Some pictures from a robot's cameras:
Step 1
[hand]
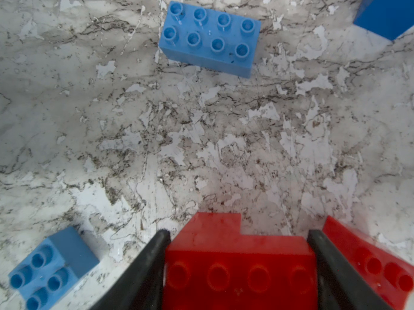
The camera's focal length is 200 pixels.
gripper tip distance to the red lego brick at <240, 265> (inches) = 0.7
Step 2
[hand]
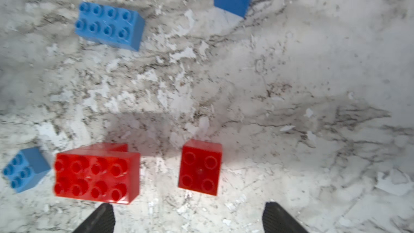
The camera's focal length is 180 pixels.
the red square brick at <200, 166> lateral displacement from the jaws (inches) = right 0.4
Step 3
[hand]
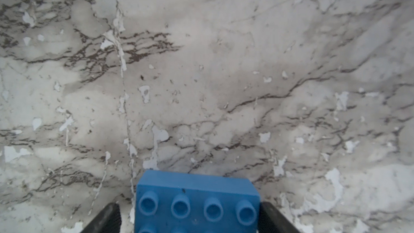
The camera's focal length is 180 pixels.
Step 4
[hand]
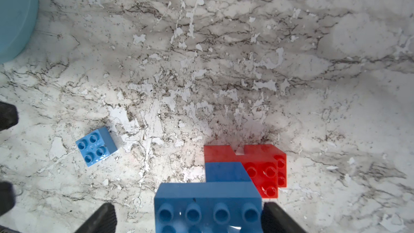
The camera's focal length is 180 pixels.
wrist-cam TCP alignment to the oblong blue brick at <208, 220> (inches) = right 0.5 / down 0.3
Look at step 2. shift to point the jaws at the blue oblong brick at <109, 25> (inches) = left 2.9 / up 3.0
